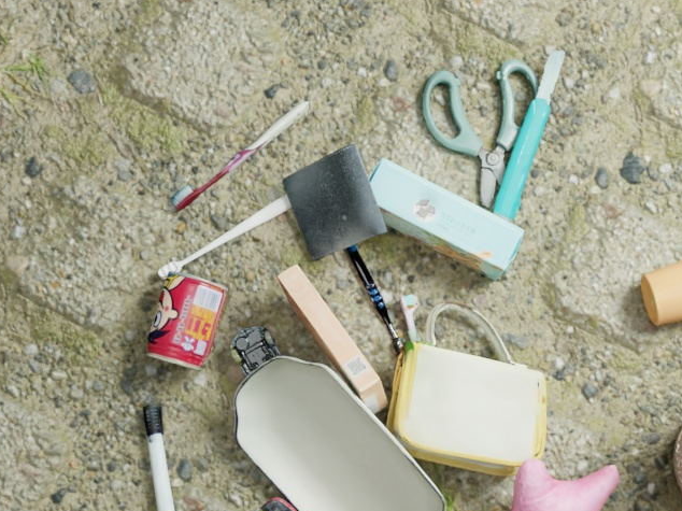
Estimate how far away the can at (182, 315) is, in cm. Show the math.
Edges: (199, 278), (175, 364)
Physical size parallel to the image plane ≈ 9.6 cm
Apparent size = sqrt((199 - 175)^2 + (364 - 278)^2) = 89 px
Focal length ≈ 990 px
Depth = focal length * physical size / apparent size = 990 * 9.6 / 89 = 106.8 cm
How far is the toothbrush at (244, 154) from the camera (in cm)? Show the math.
Edges: (174, 206), (307, 101)
Physical size parallel to the image plane ≈ 18.7 cm
Apparent size = sqrt((307 - 174)^2 + (206 - 101)^2) = 169 px
Depth = focal length * physical size / apparent size = 990 * 18.7 / 169 = 109.5 cm
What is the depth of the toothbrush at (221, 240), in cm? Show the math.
Edges: (158, 274), (289, 201)
Physical size parallel to the image plane ≈ 16.4 cm
Apparent size = sqrt((289 - 158)^2 + (274 - 201)^2) = 150 px
Depth = focal length * physical size / apparent size = 990 * 16.4 / 150 = 108.2 cm
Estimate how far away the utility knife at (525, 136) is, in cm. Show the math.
Edges: (558, 50), (502, 216)
Physical size parallel to the image plane ≈ 19.4 cm
Apparent size = sqrt((558 - 502)^2 + (216 - 50)^2) = 175 px
Depth = focal length * physical size / apparent size = 990 * 19.4 / 175 = 109.7 cm
